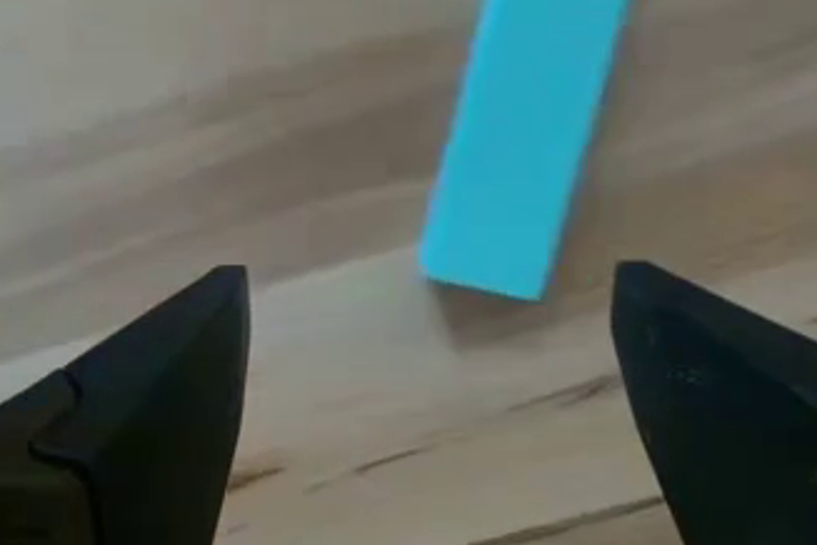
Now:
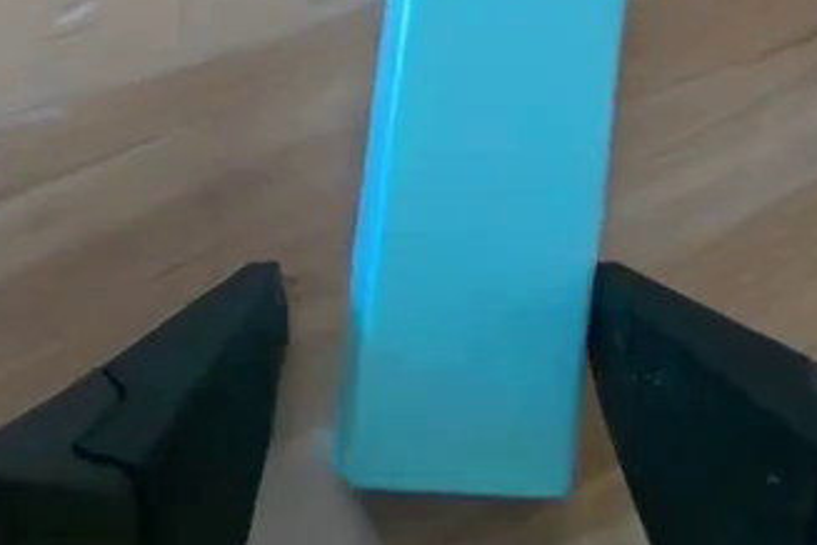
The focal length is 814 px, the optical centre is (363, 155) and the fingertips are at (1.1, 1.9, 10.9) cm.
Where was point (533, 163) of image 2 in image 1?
[548, 125]
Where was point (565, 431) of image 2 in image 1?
[544, 266]
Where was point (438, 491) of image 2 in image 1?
[468, 282]
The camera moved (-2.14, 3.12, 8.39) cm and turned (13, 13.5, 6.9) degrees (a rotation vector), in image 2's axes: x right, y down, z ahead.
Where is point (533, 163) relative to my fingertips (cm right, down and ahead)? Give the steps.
Match in image 1: (548, 125)
Lens distortion: small
Without the rotation = (548, 125) rotated by (-13, -13.5, -6.9) degrees = (360, 300)
Disparity in x = 360 - 533 = -173 px
Pixels from centre = 360 - 363 = -3 px
Depth = (focal length * move right - pixels from centre * move ahead) / disparity = (814 * (-2.14) - (-3) * 8.39) / (-173) = (-1741.96 - (-25.17)) / (-173) = -1716.79 / (-173) = 9.9 cm
Right of the camera = (x - centre x) * depth / focal length = (533 - 363) * 9.9 / 814 = 2.1 cm
Down from the camera = (y - centre y) * depth / focal length = (163 - 155) * 9.9 / 814 = 0.1 cm
From the fingertips = (right, down, depth) - fingertips = (2.1, 0.1, 9.9) - (1.1, 1.9, 10.9) = (1.0, -1.8, -1.0) cm
Between the fingers? no
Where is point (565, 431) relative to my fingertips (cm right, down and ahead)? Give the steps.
Match in image 1: (544, 266)
Lens distortion: small
Without the rotation = (544, 266) rotated by (-13, -13.5, -6.9) degrees = (377, 446)
Disparity in x = 377 - 565 = -188 px
Pixels from centre = 377 - 363 = 14 px
Depth = (focal length * move right - pixels from centre * move ahead) / disparity = (814 * (-2.14) - 14 * 8.39) / (-188) = (-1741.96 - 117.46) / (-188) = -1859.42 / (-188) = 9.9 cm
Right of the camera = (x - centre x) * depth / focal length = (565 - 363) * 9.9 / 814 = 2.5 cm
Down from the camera = (y - centre y) * depth / focal length = (431 - 155) * 9.9 / 814 = 3.4 cm
From the fingertips = (right, down, depth) - fingertips = (2.5, 3.4, 9.9) - (1.1, 1.9, 10.9) = (1.4, 1.5, -1.0) cm
Between the fingers? maybe
